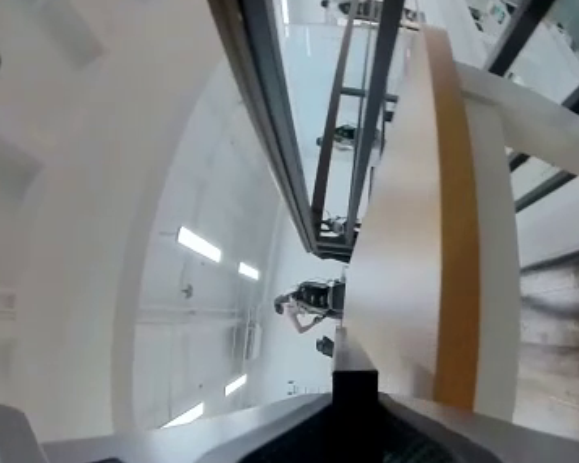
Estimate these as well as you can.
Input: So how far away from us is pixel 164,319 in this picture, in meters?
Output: 4.07 m
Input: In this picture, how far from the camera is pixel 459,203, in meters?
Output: 0.12 m
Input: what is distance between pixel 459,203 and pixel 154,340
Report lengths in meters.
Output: 4.67 m
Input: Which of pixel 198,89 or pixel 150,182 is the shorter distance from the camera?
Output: Pixel 150,182
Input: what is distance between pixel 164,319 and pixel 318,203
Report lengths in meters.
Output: 3.88 m
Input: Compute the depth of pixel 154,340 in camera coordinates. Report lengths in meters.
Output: 3.75 m
